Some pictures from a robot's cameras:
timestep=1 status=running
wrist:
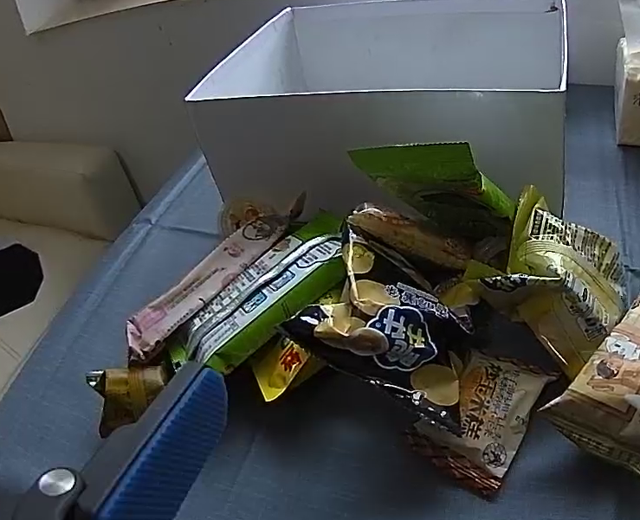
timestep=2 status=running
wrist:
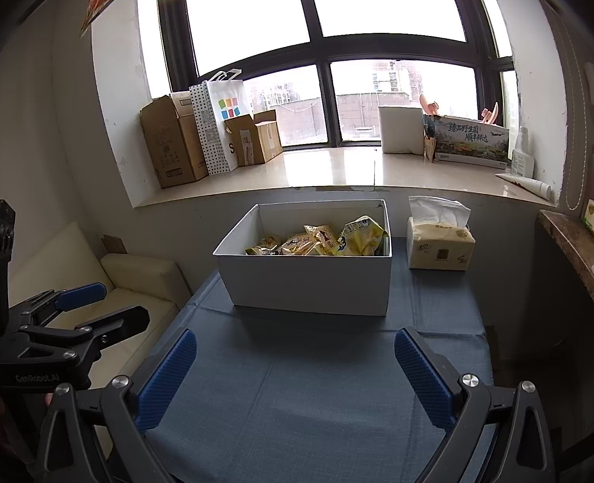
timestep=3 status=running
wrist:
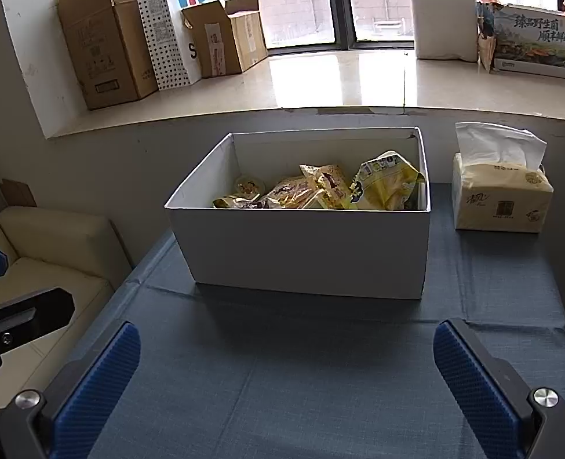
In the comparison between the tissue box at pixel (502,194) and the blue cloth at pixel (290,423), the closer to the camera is the blue cloth.
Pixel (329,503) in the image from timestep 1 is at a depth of 27.4 cm.
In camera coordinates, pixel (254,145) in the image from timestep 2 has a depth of 89.3 cm.
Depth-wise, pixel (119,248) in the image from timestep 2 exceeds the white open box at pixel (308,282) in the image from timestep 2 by 67.7 cm.
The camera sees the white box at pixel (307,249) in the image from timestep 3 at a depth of 37.0 cm.
